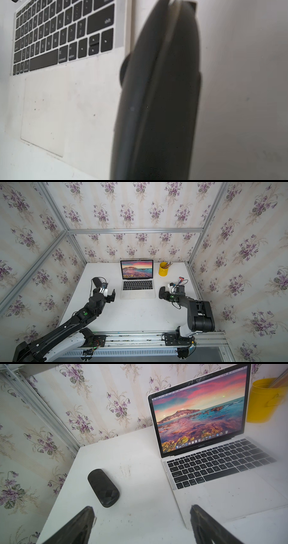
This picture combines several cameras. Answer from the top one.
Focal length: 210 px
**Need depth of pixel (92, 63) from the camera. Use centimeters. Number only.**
18.9

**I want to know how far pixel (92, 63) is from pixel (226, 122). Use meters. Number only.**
0.125

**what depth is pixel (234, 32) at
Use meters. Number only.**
0.109

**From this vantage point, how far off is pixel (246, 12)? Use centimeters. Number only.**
10.5

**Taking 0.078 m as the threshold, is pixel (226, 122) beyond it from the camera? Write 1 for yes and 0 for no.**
1

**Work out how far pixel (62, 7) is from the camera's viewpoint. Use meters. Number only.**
0.240

